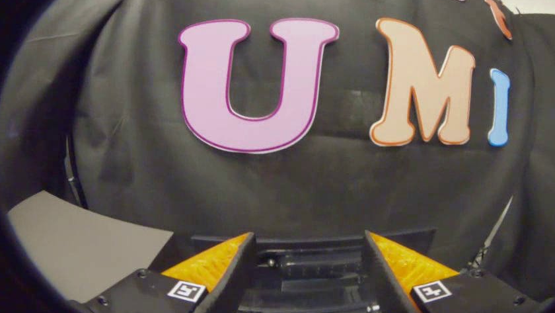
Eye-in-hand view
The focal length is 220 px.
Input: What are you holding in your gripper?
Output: Nothing
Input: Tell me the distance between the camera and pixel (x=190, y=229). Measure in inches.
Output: Its depth is about 19.4 in.
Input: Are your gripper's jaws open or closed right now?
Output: My gripper's jaws are open, with a gap between them.
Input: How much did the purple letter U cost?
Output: I can't tell the price of the purple U from the photo.
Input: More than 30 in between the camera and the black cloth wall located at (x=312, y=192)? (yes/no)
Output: No.
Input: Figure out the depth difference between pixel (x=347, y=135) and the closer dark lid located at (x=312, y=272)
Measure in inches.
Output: Close to 6.6 in.
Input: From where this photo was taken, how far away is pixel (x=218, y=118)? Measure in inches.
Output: I'd estimate 16.6 in.
